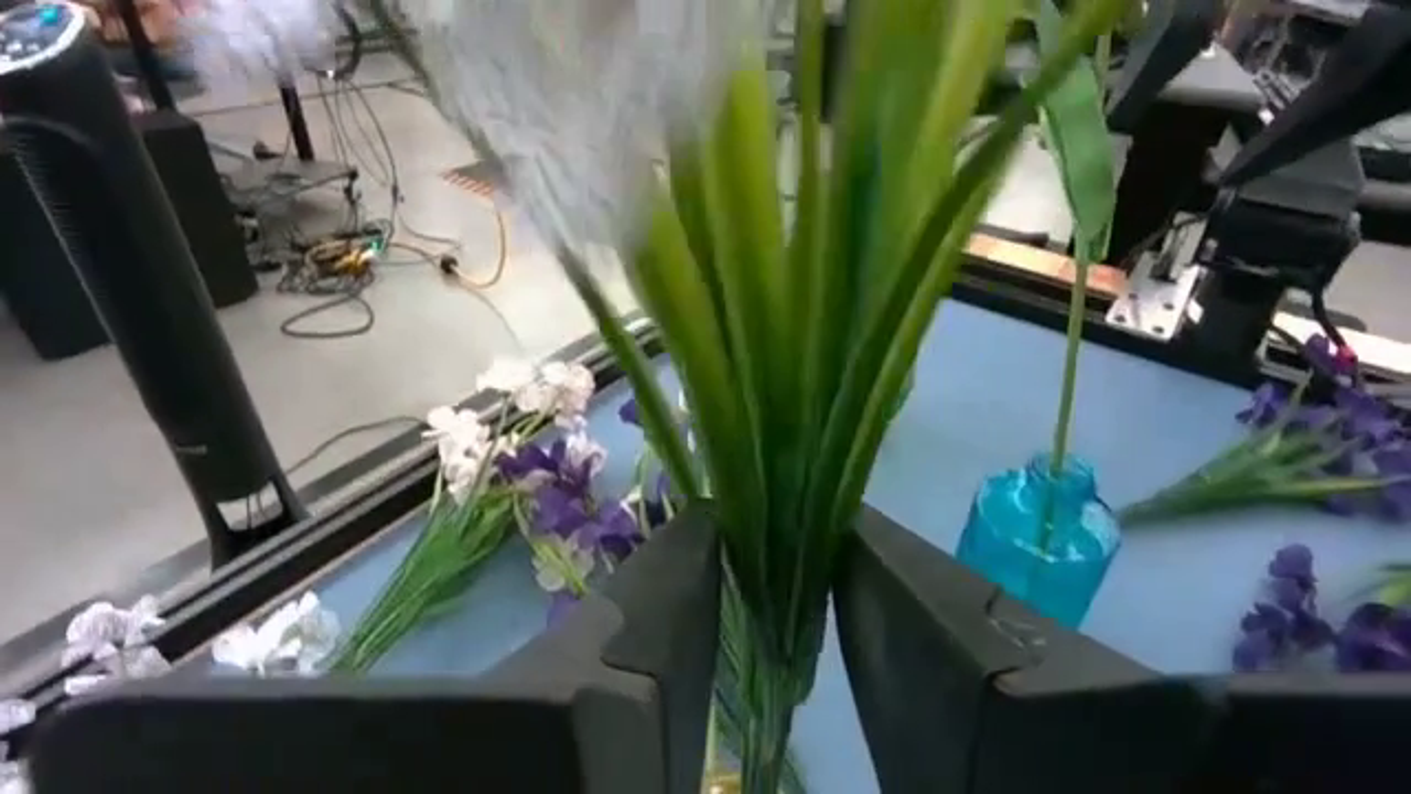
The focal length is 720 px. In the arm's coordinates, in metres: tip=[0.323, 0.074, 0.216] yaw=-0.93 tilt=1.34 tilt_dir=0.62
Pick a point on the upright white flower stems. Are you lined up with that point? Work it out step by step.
Upright white flower stems: pixel (770, 442)
Spot straight below the gripper: (777, 528)
Offset right in the picture ≈ -0.003 m
Offset up in the picture ≈ -0.001 m
Picture right, in the arm's axes = (cos(yaw), sin(yaw)) = (cos(-0.93), sin(-0.93)) = (0.598, -0.802)
Picture up, in the arm's axes = (-sin(yaw), cos(yaw)) = (0.802, 0.598)
Move = offset right × picture right + offset up × picture up = -0.003 × (0.598, -0.802) + (-0.001) × (0.802, 0.598) = (-0.003, 0.002) m
Goal = tip + move = (0.323, 0.074) + (-0.003, 0.002) = (0.320, 0.076) m
Distance to move = √((-0.003)² + 0.002²) = 0.004 m
Lined up (within 0.02 m)? 0.004 < 0.02, so yes
